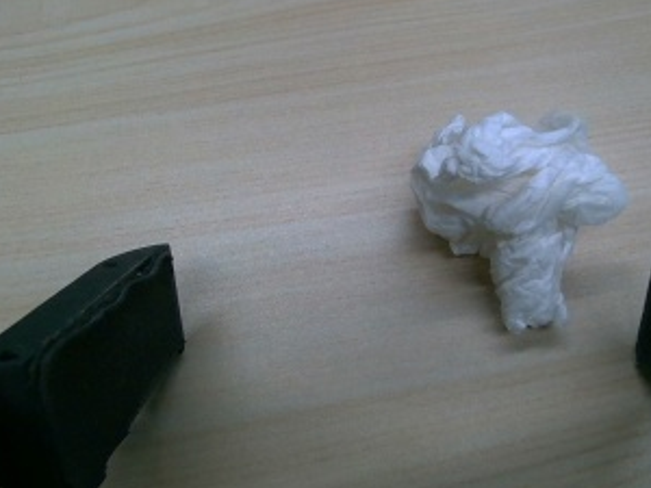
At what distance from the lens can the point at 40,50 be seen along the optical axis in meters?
0.138

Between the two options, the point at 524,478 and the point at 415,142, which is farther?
the point at 415,142

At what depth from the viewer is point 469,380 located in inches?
3.50

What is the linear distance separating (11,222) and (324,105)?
0.257ft

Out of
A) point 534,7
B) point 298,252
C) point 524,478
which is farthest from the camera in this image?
point 534,7

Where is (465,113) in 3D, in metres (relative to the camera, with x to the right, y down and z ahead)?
(0.037, -0.034, 0.119)

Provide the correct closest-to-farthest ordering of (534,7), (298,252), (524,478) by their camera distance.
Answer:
1. (524,478)
2. (298,252)
3. (534,7)

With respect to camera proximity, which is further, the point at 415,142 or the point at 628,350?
the point at 415,142

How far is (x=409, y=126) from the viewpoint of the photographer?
0.388ft

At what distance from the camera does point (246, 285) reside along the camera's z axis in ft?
0.333

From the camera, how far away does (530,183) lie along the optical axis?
86 millimetres

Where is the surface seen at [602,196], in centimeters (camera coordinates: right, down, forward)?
(5.3, -0.9, 8.6)

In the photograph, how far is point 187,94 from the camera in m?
0.128

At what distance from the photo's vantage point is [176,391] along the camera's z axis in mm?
92

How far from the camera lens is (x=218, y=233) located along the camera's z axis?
0.108 metres

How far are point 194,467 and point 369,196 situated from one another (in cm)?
6.6

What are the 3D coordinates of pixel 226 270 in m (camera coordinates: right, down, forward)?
(-0.021, 0.006, 0.103)

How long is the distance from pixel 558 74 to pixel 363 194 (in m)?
0.067

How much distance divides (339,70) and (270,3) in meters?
0.036

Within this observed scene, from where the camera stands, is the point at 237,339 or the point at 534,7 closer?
the point at 237,339

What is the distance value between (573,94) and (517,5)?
38mm

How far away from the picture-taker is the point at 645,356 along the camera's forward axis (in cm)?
8.4

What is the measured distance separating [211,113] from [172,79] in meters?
0.017
